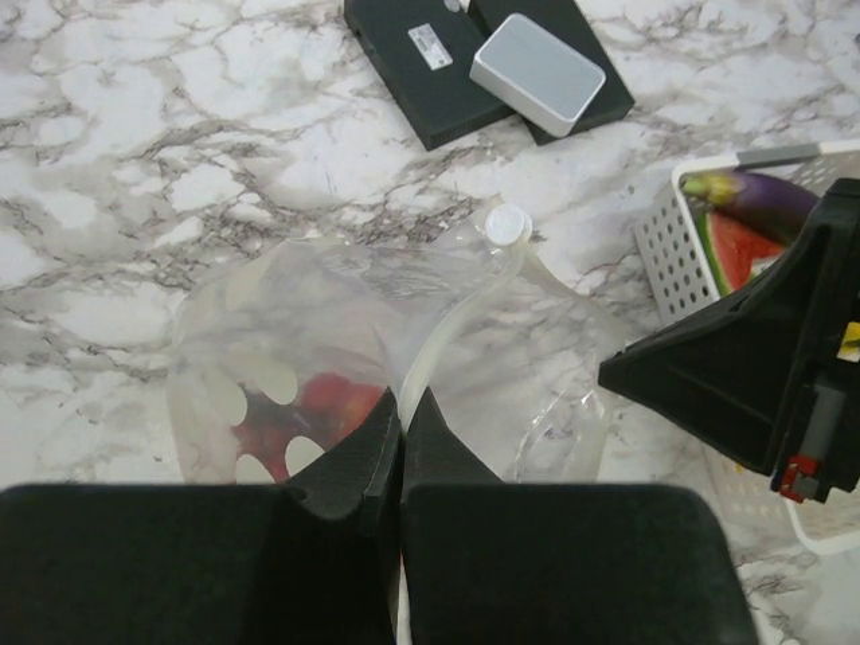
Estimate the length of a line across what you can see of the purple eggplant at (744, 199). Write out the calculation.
Real span ≈ 3.8 cm
Opposite edges: (735, 219), (758, 174)
Apparent span = √((758 - 735)² + (219 - 174)²) = 51 px
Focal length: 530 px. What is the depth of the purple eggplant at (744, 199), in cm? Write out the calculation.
Distance from the camera = focal length · real span / apparent span = 530 · 3.8 / 51 = 39.5 cm
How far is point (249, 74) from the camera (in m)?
0.468
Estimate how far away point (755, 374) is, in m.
0.195
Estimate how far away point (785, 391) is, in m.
0.180
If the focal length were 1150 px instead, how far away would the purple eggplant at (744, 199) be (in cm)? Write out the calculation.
Distance from the camera = focal length · real span / apparent span = 1150 · 3.8 / 51 = 85.7 cm
